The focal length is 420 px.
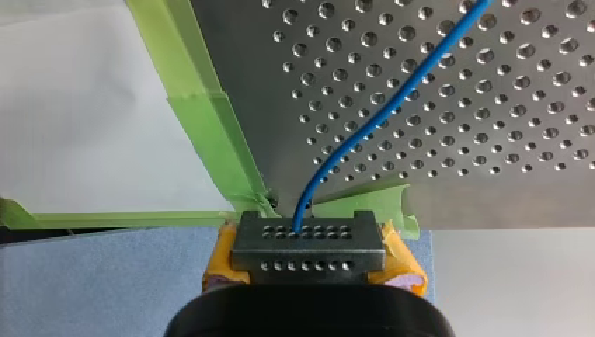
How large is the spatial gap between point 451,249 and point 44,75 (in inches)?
15.58

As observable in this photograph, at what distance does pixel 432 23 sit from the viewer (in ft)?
0.743

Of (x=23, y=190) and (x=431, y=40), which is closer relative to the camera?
(x=431, y=40)

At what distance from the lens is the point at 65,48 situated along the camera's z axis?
11.10 inches

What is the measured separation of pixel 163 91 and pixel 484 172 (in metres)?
0.231

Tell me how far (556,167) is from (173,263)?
1.190 ft

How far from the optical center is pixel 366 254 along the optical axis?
0.109m

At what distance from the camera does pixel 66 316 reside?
19.15 inches

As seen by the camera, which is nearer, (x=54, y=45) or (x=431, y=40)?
(x=431, y=40)

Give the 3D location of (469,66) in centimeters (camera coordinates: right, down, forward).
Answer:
(9.6, -6.5, 24.1)

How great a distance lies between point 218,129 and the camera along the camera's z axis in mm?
311

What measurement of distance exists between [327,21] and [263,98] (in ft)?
0.232

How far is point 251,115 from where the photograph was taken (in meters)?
0.295

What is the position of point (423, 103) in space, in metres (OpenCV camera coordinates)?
(0.077, -0.048, 0.264)

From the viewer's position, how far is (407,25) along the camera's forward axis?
22.9 cm

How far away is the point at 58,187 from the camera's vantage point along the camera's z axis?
0.410 meters

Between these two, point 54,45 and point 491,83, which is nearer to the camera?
point 491,83

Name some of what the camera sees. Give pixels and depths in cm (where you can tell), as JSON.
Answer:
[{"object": "cable", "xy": [392, 106]}, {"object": "black connector block", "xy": [309, 238], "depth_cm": 11.5}]
